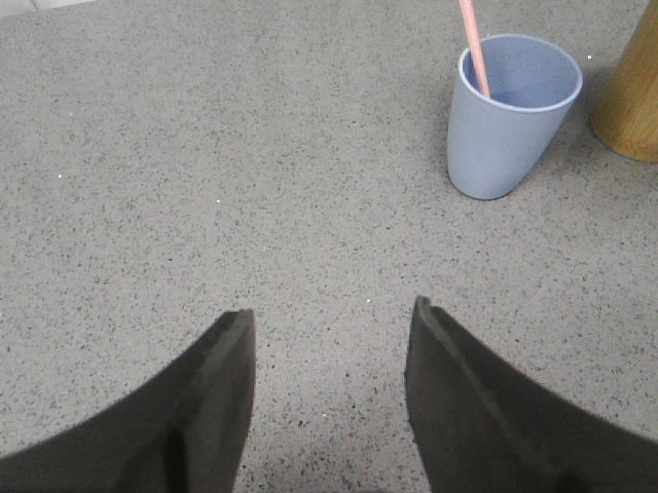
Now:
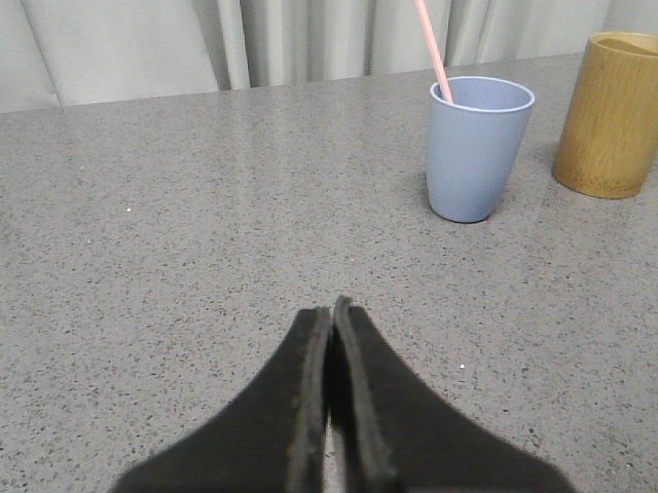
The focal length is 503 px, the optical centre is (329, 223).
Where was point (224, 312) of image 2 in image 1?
hidden
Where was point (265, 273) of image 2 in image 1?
[272, 272]
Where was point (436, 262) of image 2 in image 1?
[448, 257]
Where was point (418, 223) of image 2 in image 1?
[434, 200]
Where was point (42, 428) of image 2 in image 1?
hidden
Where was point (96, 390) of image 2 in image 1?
hidden
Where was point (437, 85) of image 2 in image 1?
[468, 55]
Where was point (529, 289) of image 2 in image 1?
[542, 295]
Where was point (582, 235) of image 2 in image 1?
[609, 219]
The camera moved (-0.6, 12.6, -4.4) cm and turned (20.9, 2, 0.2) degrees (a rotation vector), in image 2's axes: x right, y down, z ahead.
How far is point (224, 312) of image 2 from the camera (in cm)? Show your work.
In image 1: hidden, so can't triangulate
Estimated depth ≈ 33.8 cm
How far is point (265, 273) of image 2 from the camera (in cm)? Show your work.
In image 1: (272, 272)
Lens distortion: small
With the camera's turn undone = (272, 272) rotated by (-20.9, -2, -0.2) degrees = (247, 474)
Shift in y = 474 - 273 = 201 px
Pixels from centre = 474 - 223 = 251 px
Depth = (focal length * move down - pixels from centre * move ahead) / shift = (503 * 12.6 - 251 * (-4.4)) / 201 = (6337.8 - (-1104.4)) / 201 = 7442.2 / 201 = 37.0 cm
